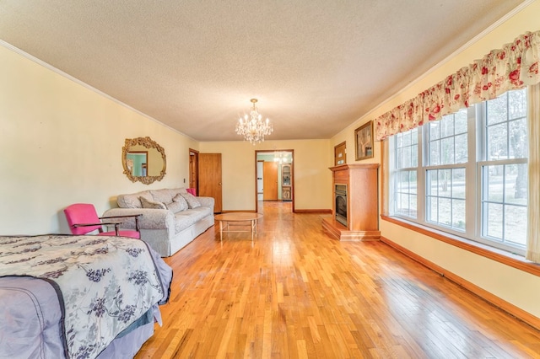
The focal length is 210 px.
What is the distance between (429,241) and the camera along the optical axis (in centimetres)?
263

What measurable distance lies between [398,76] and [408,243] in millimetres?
2266

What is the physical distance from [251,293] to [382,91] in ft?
10.7

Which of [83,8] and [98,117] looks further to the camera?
[98,117]

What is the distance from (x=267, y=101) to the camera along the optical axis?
349 centimetres

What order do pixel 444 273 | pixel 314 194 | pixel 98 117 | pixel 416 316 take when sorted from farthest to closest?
pixel 314 194 > pixel 98 117 > pixel 444 273 > pixel 416 316

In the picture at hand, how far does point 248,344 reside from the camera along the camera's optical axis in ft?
4.75

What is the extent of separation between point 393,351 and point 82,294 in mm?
1802

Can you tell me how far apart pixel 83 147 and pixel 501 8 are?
459cm

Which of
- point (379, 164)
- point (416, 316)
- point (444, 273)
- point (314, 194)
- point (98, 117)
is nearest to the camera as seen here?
point (416, 316)

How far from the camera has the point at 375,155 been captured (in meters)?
4.03

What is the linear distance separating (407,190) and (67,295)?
3917mm

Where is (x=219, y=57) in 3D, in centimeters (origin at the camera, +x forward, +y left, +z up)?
(222, 52, 127)

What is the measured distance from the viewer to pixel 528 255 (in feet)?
5.28

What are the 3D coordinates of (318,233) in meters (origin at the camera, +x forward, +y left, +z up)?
(4.45, -1.02, -1.12)

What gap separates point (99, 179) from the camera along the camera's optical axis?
3.16 m

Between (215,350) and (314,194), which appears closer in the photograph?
(215,350)

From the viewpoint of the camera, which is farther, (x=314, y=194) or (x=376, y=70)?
(x=314, y=194)

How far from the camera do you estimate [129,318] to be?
1.17 meters

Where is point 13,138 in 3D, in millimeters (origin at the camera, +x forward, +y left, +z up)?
(2105, 2536, 405)

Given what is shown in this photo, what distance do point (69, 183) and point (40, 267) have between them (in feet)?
7.24

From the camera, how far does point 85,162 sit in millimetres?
2910

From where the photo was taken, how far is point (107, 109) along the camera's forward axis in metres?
3.29
